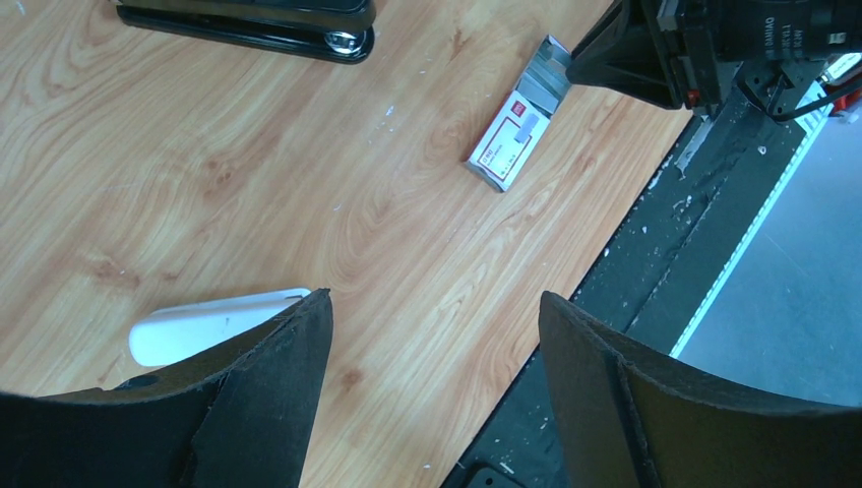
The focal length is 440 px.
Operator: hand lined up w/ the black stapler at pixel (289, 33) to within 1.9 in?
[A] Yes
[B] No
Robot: [B] No
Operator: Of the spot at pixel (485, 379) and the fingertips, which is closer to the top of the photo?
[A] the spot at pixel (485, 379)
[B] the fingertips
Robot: [B] the fingertips
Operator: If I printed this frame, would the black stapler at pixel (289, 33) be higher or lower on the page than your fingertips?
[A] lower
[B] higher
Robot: [B] higher
